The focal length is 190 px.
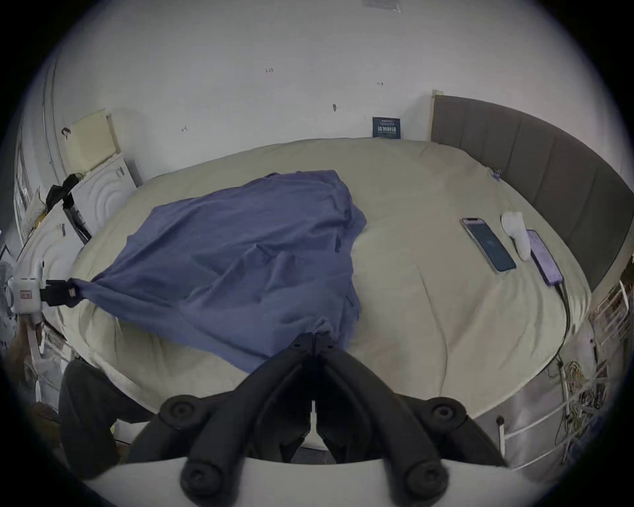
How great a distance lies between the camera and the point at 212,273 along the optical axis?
0.249m

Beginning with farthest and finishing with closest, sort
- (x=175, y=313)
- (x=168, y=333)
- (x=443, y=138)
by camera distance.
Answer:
(x=443, y=138)
(x=175, y=313)
(x=168, y=333)

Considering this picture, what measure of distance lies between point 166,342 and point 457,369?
1.267 ft

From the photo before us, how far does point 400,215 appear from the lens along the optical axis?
13.27 inches

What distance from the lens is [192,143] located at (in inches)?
36.63

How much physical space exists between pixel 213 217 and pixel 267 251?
6.44 inches

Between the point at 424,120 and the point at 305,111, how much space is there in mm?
735

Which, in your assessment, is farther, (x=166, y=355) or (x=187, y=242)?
(x=187, y=242)

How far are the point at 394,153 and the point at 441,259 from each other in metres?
0.536

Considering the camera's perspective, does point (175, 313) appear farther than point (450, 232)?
No

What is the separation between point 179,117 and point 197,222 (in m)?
1.159

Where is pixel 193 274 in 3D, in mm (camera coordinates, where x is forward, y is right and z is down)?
(247, -190, 31)

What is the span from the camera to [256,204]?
35.9 cm

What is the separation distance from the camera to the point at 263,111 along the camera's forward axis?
2.789 feet

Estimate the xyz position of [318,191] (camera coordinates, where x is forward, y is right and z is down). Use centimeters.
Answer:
(37.4, 0.2, -12.8)

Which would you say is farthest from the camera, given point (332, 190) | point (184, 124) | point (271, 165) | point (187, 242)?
point (184, 124)

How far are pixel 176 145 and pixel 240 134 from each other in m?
0.515

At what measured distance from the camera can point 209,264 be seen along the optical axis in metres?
0.261

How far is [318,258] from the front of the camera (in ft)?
0.897

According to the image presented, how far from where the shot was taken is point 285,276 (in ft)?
0.786

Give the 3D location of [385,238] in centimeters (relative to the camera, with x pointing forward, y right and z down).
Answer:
(29.8, 11.5, -2.6)

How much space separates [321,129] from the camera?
943 millimetres
